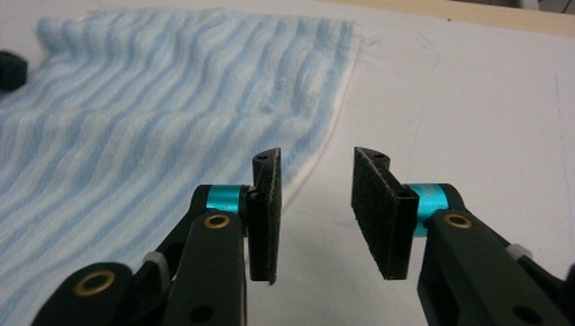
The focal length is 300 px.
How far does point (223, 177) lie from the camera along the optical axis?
16.1 cm

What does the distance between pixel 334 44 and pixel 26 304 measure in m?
0.236

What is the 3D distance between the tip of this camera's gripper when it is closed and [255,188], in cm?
3.8

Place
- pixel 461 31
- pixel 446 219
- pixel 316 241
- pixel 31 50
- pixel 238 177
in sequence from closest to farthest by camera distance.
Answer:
1. pixel 446 219
2. pixel 316 241
3. pixel 238 177
4. pixel 461 31
5. pixel 31 50

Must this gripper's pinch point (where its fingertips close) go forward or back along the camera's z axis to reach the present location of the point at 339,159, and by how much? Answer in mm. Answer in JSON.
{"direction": "forward", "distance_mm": 50}

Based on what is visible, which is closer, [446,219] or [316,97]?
[446,219]

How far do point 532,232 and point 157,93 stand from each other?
231 mm

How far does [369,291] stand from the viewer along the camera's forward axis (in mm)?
121

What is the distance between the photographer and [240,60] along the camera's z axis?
0.737 ft

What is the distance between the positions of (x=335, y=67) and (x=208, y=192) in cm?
15.9

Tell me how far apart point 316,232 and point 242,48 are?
0.164m

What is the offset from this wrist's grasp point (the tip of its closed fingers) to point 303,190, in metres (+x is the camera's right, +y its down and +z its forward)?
(-0.001, 0.008, 0.040)

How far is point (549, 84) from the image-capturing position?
0.182 metres

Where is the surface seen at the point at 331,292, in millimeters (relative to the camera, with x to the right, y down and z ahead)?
(19, 54, 122)

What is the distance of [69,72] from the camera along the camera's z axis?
23.4cm

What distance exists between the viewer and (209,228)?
0.216 feet

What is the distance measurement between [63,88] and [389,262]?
0.847 feet

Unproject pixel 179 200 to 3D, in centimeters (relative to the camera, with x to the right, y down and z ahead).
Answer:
(-5.6, 2.0, 15.5)

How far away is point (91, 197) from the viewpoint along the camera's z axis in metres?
0.160

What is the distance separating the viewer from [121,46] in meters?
0.251

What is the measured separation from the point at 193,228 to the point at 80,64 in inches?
9.75

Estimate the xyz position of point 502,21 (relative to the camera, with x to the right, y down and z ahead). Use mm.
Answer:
(167, -110, 227)

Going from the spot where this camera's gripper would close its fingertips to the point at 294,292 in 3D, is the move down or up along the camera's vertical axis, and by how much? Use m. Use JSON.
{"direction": "down", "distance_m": 0.048}

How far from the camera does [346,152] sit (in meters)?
0.165

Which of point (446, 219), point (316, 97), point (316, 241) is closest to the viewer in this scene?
point (446, 219)

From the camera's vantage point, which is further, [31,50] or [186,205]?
[31,50]

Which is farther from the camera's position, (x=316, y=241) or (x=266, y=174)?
(x=316, y=241)
